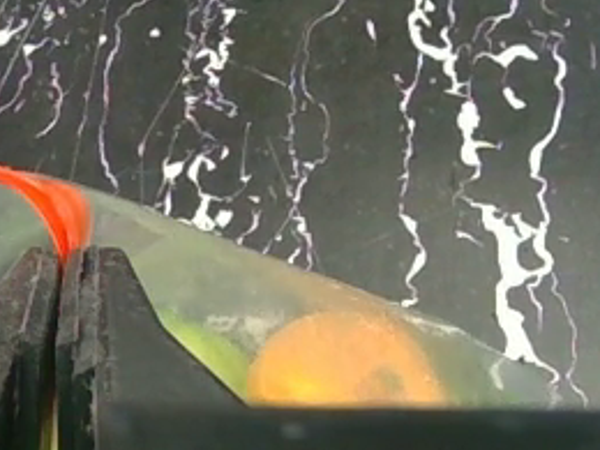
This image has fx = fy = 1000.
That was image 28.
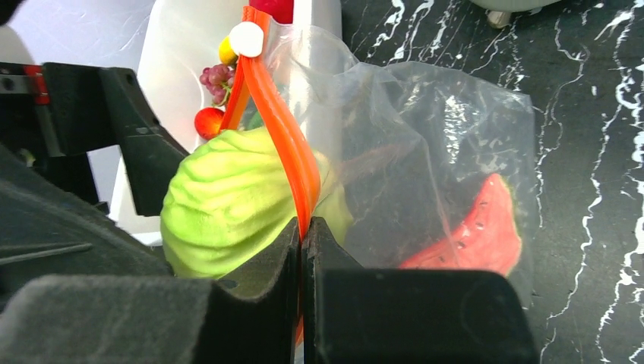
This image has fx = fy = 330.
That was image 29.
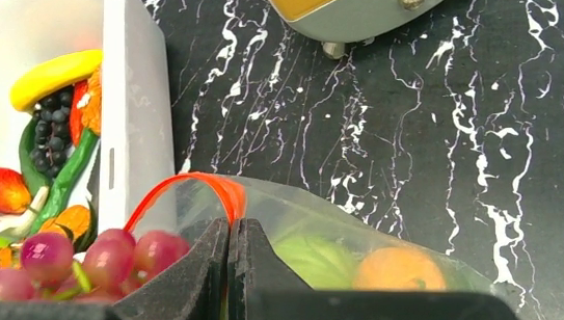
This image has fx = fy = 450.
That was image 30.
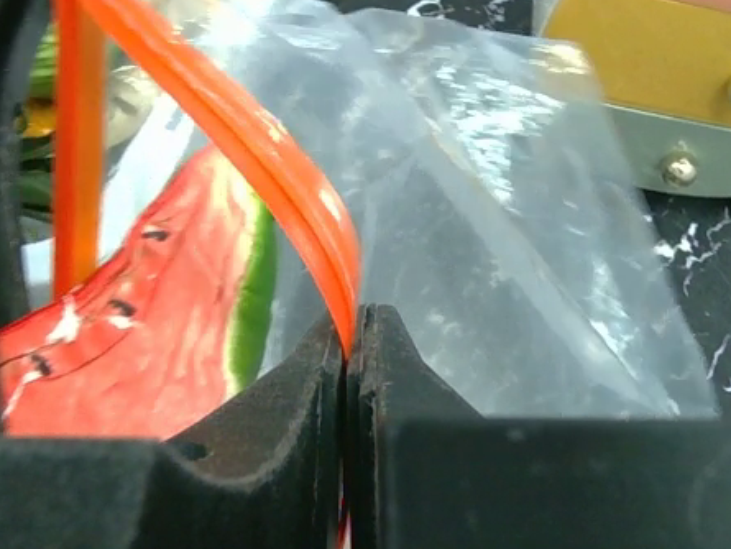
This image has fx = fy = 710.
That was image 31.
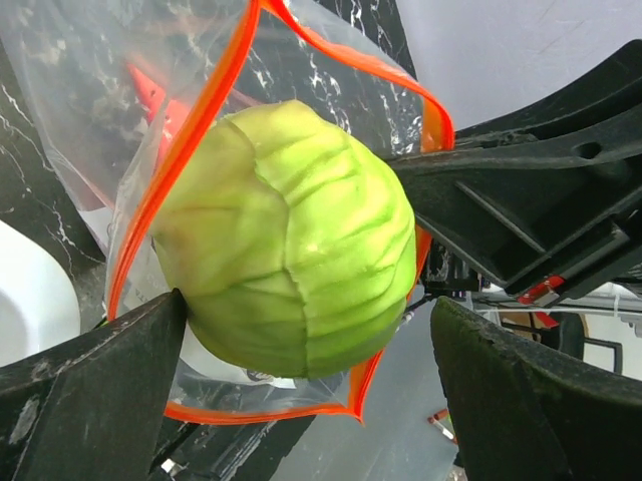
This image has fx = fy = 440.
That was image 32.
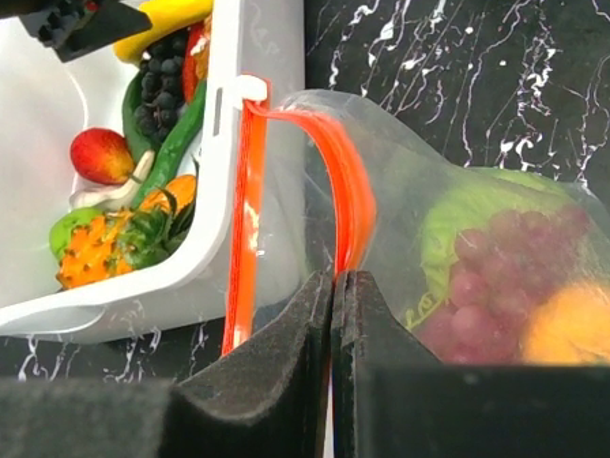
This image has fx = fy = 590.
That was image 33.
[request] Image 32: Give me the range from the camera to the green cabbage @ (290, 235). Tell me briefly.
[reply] The depth at the green cabbage @ (290, 235) is 0.122 m.
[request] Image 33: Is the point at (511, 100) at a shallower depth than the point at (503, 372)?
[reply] No
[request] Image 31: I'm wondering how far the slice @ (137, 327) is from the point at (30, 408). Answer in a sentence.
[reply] A straight line from the point at (30, 408) to the slice @ (137, 327) would be 0.030 m long.
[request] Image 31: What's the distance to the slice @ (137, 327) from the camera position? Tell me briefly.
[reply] From the lens, the slice @ (137, 327) is about 0.162 m away.
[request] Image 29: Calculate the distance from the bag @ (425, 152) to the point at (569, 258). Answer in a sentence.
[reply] The real-world distance between the bag @ (425, 152) and the point at (569, 258) is approximately 0.169 m.
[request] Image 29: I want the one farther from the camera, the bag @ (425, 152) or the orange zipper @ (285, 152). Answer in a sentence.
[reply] From the camera's viewpoint, the farther of the bag @ (425, 152) and the orange zipper @ (285, 152) is the bag.
